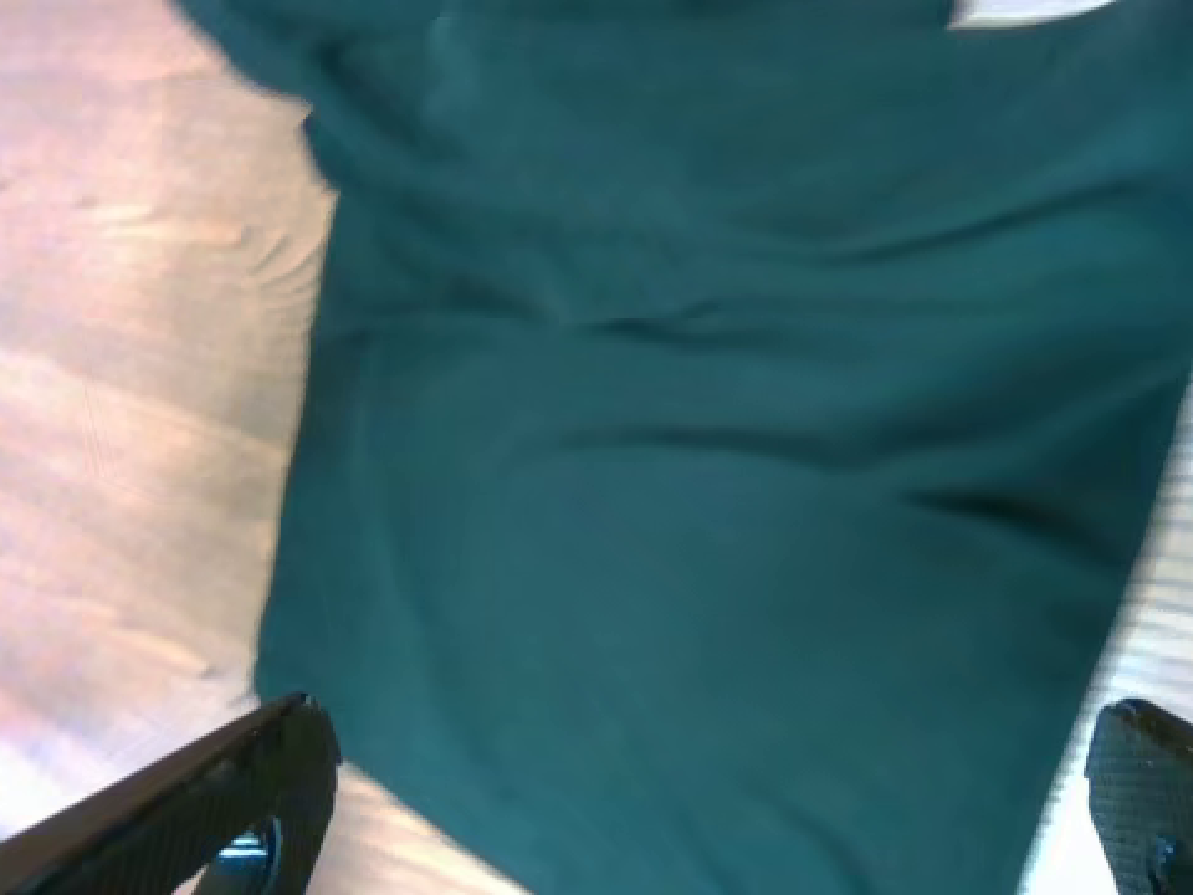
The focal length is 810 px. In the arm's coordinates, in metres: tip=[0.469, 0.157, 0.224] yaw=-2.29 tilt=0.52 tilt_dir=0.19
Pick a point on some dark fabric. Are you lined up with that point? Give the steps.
Dark fabric: at (794, 262)
Going straight down, the gripper lands at: (962, 474)
Error right in the picture ≈ -0.067 m
Error up in the picture ≈ 0.080 m
Picture right, in the arm's axes = (cos(yaw), sin(yaw)) = (cos(-2.29), sin(-2.29)) = (-0.659, -0.752)
Picture up, in the arm's axes = (-sin(yaw), cos(yaw)) = (0.752, -0.659)
Move = error right * picture right + error up * picture up = -0.067 * (-0.659, -0.752) + 0.080 * (0.752, -0.659) = (0.104, -0.002) m
Target = tip + move = (0.469, 0.157) + (0.104, -0.002) = (0.573, 0.155) m
Distance to move = sqrt(0.104^2 + (-0.002)^2) = 0.104 m
Lined up (within 0.02 m)? 0.104 >= 0.02, so no
